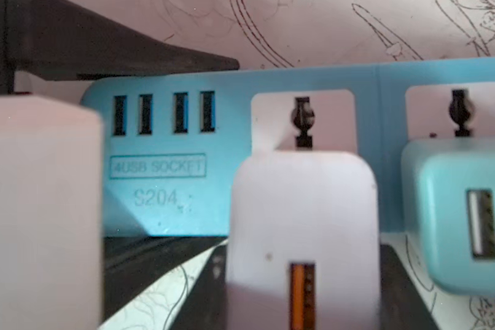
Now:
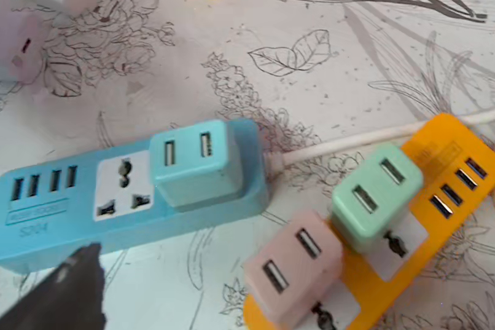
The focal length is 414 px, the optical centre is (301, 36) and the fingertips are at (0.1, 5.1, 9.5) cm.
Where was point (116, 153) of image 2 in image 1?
[282, 81]
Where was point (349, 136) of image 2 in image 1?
out of view
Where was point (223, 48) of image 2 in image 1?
out of view
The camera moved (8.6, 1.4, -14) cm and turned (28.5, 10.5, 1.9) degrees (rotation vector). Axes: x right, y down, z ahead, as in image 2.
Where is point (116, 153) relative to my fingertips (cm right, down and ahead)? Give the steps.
Same point in image 1: (282, 81)
Lens distortion: small
Without the rotation = (282, 81) rotated by (-28.5, -10.5, -1.9) degrees = (196, 331)
Shift in y = 331 − 153 = 178 px
Pixels from centre = 331 − 36 = 295 px
Depth = (focal length × move down − pixels from centre × move ahead) / shift = (414 × 1.4 − 295 × (-14)) / 178 = (579.6 − (-4130)) / 178 = 4709.6 / 178 = 26.5 cm
Right of the camera ≈ -11.8 cm
Down from the camera ≈ 7.0 cm
Offset = (right, down, depth) − fingertips = (-11.8, 7.0, 26.5) − (0.1, 5.1, 9.5) = (-11.9, 1.9, 17.0) cm
Between the fingers? no
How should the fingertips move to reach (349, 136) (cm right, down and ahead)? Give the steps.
Same point in image 1: out of view, so can't triangulate
Depth by eye ≈ 28.1 cm
Right of the camera ≈ 3.2 cm
Down from the camera ≈ 6.4 cm
Offset = (right, down, depth) − fingertips = (3.2, 6.4, 28.1) − (0.1, 5.1, 9.5) = (3.1, 1.3, 18.6) cm
Between the fingers? no
